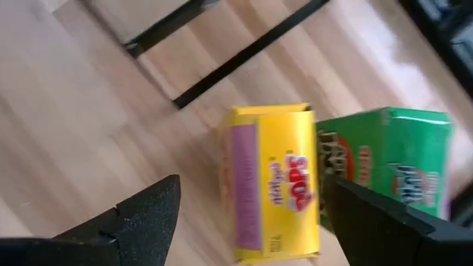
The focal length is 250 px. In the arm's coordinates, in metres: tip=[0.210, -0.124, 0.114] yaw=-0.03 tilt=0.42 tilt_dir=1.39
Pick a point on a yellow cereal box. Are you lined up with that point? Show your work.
Yellow cereal box: pixel (276, 183)
Spot straight below the gripper: (250, 181)
Error right in the picture: about 0.012 m
Error up in the picture: about -0.001 m
Picture right, in the arm's axes = (cos(yaw), sin(yaw)) = (cos(-0.03), sin(-0.03)) = (1.000, -0.030)
Picture up, in the arm's axes = (-sin(yaw), cos(yaw)) = (0.030, 1.000)
Move = error right * picture right + error up * picture up = 0.012 * (1.000, -0.030) + (-0.001) * (0.030, 1.000) = (0.012, -0.001) m
New position = tip + move = (0.210, -0.124) + (0.012, -0.001) = (0.222, -0.125) m
Length of the move = sqrt(0.012^2 + (-0.001)^2) = 0.012 m
Lined up (within 0.02 m)? 0.012 < 0.02, so yes
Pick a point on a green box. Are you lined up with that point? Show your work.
Green box: pixel (392, 156)
Spot straight below the gripper: (250, 181)
Error right in the picture: about 0.066 m
Error up in the picture: about 0.012 m
Picture right, in the arm's axes = (cos(yaw), sin(yaw)) = (cos(-0.03), sin(-0.03)) = (1.000, -0.030)
Picture up, in the arm's axes = (-sin(yaw), cos(yaw)) = (0.030, 1.000)
Move = error right * picture right + error up * picture up = 0.066 * (1.000, -0.030) + 0.012 * (0.030, 1.000) = (0.066, 0.010) m
New position = tip + move = (0.210, -0.124) + (0.066, 0.010) = (0.276, -0.114) m
Length of the move = sqrt(0.066^2 + 0.010^2) = 0.067 m
Lined up (within 0.02 m)? 0.067 >= 0.02, so no
